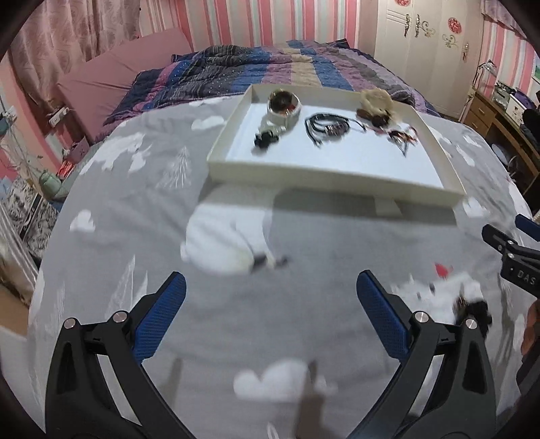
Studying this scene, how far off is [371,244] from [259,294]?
4.64 inches

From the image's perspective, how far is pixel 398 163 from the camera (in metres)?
0.26

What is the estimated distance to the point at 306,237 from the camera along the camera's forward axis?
19.9 cm

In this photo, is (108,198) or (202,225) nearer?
(202,225)

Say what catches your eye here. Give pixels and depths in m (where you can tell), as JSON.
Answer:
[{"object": "grey printed cloth", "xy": [134, 209], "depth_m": 0.229}, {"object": "white bangle", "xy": [283, 108]}, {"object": "white tray", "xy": [324, 182], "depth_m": 0.216}, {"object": "cream scrunchie", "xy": [374, 102], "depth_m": 0.315}]

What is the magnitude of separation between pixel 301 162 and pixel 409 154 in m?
0.19

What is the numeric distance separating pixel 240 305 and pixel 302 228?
94mm

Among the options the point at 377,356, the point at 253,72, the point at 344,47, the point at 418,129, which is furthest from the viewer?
the point at 344,47

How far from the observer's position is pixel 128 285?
6.78 inches

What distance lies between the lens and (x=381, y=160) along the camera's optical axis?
258mm

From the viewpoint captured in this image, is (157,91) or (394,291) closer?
(394,291)

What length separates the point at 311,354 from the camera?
13.7 cm

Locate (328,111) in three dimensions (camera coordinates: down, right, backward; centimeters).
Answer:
(-18.9, 10.8, -33.6)

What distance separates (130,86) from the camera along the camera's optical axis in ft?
3.85

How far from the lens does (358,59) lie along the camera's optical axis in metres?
1.35

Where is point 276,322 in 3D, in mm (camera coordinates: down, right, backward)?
(87, 6, -155)

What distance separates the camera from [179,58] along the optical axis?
1562 mm

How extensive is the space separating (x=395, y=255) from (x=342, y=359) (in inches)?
4.43
